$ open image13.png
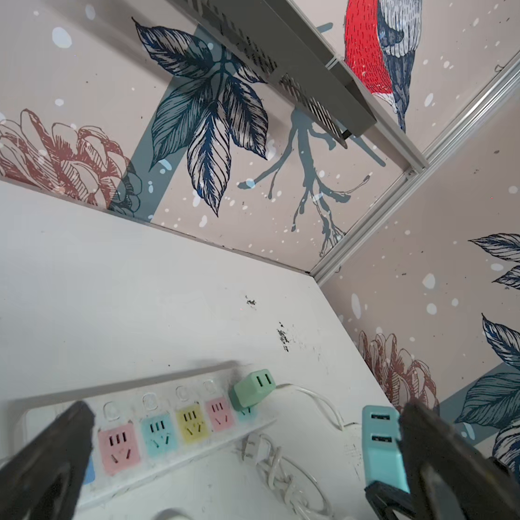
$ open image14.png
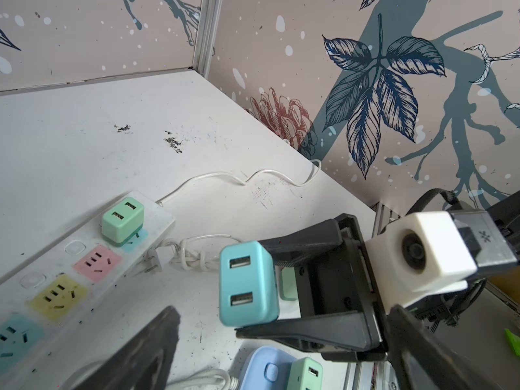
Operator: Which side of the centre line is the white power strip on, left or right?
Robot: left
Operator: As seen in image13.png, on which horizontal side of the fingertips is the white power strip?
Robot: left
